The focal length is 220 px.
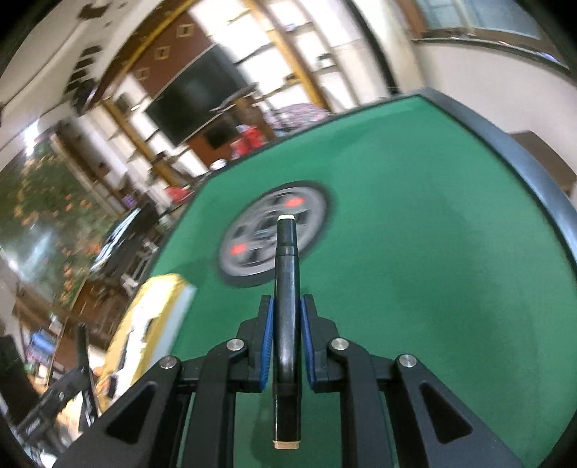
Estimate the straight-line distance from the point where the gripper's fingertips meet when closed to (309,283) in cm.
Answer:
11.8

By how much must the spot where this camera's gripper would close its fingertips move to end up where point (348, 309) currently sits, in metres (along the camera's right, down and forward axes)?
(0.058, 0.026, 0.069)

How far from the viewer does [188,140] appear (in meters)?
2.266

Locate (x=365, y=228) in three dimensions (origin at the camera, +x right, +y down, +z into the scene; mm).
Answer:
(94, -18, 253)

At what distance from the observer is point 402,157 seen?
0.300 m

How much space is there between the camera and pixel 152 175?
2599 millimetres

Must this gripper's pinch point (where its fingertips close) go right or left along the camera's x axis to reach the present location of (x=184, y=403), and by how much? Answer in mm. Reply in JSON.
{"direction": "left", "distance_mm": 35}

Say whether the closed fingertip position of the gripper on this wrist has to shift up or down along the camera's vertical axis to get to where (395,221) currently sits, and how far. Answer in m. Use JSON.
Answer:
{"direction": "up", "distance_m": 0.061}

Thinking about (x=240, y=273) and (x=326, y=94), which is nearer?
(x=240, y=273)

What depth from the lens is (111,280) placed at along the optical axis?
1.313 metres

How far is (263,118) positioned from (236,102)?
0.238m

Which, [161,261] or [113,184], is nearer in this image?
[161,261]

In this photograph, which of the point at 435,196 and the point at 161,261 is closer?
the point at 435,196

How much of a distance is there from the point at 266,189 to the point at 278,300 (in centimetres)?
37.6

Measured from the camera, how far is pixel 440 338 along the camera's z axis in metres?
0.133

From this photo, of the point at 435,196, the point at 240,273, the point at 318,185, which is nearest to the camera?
the point at 435,196

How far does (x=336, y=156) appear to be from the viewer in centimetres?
40.4

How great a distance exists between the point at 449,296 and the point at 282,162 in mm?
467

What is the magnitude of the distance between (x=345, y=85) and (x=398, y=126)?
1.810 m

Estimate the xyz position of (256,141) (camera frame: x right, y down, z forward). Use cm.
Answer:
(-28.3, -95.9, 193.0)

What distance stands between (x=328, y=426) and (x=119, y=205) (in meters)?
3.787

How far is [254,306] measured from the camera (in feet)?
0.863

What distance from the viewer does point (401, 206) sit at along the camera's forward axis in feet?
0.795

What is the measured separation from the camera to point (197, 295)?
341mm

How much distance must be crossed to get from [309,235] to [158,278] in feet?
0.996

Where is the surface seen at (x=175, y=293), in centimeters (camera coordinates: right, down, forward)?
(-18.0, 8.3, 31.9)

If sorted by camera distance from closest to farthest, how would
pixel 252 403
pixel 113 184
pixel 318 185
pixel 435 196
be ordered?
pixel 252 403 → pixel 435 196 → pixel 318 185 → pixel 113 184
